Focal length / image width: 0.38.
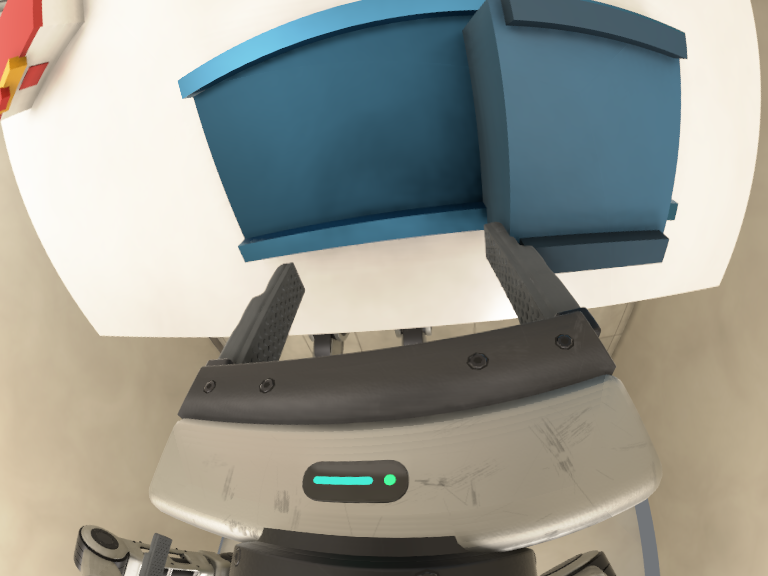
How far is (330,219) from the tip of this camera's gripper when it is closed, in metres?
0.067

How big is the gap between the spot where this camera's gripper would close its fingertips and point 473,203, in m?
0.072

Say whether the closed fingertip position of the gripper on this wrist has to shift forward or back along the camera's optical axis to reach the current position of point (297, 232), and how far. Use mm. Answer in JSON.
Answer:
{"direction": "forward", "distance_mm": 41}

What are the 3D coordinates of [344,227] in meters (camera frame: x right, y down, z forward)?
(-0.026, -0.039, 0.185)

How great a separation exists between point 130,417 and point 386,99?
1593 millimetres

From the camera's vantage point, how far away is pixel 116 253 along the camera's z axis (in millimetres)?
262

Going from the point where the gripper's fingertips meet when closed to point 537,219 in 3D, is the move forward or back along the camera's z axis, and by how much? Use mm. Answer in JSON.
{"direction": "back", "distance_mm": 36}

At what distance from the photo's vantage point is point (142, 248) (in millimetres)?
253

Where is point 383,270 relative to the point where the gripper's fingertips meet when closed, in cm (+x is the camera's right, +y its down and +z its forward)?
(-0.3, 0.1, 9.2)

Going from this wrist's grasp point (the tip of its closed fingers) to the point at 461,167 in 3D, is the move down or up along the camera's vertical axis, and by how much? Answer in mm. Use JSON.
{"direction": "up", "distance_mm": 59}

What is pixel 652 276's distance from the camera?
0.212 meters

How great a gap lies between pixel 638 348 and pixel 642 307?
233 mm

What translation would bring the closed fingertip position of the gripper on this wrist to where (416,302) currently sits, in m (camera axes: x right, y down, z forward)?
(0.027, 0.029, 0.109)

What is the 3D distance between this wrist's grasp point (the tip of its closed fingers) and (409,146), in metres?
0.071

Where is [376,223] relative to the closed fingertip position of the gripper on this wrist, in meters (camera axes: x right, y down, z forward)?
(-0.007, -0.025, 0.029)

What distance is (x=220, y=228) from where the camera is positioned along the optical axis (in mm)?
231

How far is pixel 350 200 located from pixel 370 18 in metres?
0.117

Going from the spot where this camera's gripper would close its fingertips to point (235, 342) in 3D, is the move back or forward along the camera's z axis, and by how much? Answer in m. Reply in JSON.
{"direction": "back", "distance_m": 0.048}

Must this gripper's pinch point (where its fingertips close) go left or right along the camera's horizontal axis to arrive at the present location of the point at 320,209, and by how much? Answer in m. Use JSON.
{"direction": "left", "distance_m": 0.046}

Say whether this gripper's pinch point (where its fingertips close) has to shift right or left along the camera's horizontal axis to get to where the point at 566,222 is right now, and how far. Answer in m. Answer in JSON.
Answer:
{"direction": "right", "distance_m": 0.083}
